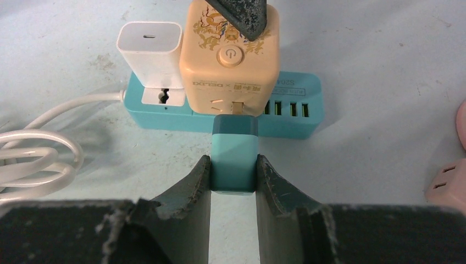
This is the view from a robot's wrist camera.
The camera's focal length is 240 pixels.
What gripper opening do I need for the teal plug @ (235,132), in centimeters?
2.5 cm.
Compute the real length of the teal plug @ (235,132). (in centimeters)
4.3 cm.
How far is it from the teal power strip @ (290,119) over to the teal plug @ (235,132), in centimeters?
6.7 cm.
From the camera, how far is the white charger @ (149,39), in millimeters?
152 mm.
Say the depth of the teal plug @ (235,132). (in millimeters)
132 mm.
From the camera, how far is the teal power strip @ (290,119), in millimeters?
183 mm.
